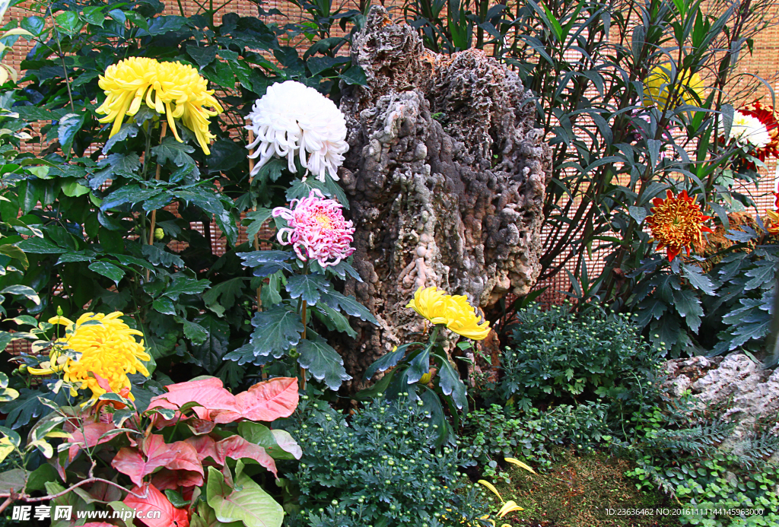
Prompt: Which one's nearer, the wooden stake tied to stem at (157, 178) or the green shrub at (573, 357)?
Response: The wooden stake tied to stem, by the look of it.

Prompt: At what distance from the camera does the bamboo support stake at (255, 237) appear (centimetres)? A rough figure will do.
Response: 94 cm or so.

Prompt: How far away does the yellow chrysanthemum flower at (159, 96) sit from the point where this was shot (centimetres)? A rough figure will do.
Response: 80 cm, roughly.

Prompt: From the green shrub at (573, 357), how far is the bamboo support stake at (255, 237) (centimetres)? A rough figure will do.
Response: Close to 52 cm.

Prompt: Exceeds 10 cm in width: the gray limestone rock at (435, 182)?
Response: Yes.

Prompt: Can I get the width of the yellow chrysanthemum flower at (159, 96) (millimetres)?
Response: My estimate is 150 mm.

